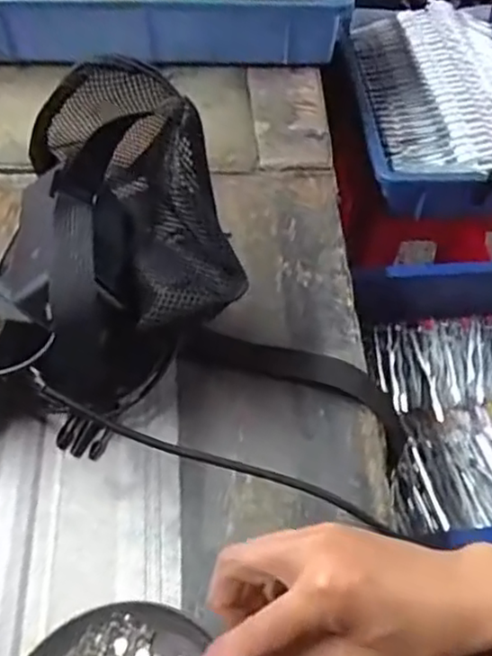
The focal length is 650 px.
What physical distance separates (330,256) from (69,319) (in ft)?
0.777

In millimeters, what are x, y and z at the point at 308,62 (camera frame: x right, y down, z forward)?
(72, -300, 728)

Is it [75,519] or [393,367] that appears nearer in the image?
[75,519]

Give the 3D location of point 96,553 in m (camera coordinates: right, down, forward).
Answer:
(-0.086, 0.130, 0.381)

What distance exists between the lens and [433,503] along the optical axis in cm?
54.9

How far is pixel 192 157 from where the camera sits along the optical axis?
0.396 m

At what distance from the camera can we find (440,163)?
0.761 metres

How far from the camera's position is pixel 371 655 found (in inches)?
11.55

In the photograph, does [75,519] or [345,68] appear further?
[345,68]

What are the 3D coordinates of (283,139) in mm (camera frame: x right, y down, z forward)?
(37, -183, 629)

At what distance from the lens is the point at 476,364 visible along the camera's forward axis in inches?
25.34

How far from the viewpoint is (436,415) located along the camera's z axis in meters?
0.618

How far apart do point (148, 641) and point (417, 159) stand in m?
0.629

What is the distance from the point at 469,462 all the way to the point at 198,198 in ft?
1.139

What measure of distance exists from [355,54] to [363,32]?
0.073 m

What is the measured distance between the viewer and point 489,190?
2.504 ft

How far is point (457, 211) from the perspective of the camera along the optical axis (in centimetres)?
79.9

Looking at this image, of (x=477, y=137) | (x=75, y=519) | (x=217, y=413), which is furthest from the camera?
(x=477, y=137)

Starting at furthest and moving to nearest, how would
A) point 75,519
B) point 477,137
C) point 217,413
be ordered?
point 477,137 > point 217,413 > point 75,519

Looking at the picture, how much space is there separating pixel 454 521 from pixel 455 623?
259 mm

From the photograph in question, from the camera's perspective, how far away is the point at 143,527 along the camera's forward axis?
0.391 m

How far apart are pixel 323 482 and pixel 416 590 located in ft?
0.372

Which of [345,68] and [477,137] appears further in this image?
[345,68]
